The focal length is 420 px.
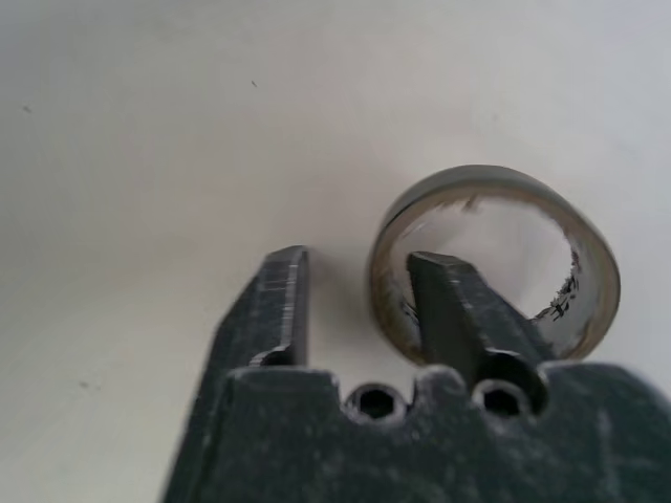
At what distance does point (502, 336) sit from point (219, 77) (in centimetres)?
9.8

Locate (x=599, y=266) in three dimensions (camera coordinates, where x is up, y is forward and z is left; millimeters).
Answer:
(-4, 90, -58)

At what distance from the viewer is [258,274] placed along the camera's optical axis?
85 mm

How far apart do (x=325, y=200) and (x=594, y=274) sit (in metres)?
0.067

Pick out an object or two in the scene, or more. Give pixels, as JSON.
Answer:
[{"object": "small round grey ring", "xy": [592, 263]}]

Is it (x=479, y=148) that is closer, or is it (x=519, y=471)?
(x=519, y=471)

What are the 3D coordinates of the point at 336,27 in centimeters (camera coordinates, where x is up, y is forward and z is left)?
(6.3, 11.7, -0.2)

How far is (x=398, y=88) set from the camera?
0.118m

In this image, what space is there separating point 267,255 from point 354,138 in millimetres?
41

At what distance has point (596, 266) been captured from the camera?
0.091 meters

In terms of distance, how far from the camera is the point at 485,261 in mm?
115

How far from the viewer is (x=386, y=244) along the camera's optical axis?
0.102 meters

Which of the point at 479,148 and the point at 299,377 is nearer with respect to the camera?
the point at 299,377

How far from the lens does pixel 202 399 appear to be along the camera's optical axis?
0.205 feet

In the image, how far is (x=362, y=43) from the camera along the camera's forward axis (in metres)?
0.118

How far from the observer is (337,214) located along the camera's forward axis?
11.4 cm

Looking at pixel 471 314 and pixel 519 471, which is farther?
pixel 471 314

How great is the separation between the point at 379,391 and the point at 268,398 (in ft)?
0.054
